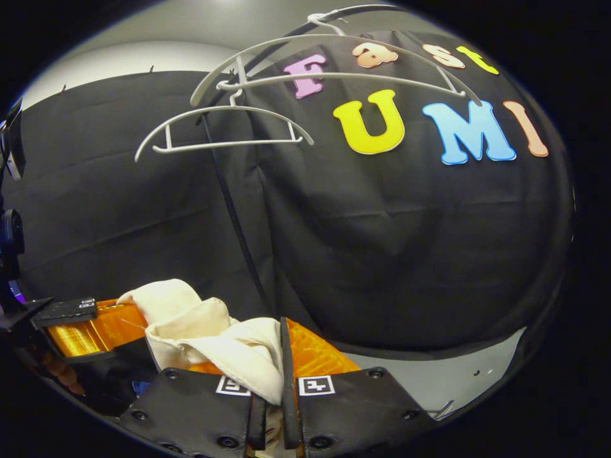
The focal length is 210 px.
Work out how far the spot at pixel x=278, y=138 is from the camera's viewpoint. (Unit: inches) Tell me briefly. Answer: The spot at pixel x=278, y=138 sits about 39.4 in away.
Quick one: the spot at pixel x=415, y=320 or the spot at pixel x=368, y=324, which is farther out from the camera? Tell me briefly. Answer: The spot at pixel x=368, y=324 lies farther out.
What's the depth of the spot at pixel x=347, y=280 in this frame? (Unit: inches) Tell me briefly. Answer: Its depth is about 35.9 in.
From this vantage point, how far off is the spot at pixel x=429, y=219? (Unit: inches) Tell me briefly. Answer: Close to 27.2 in.
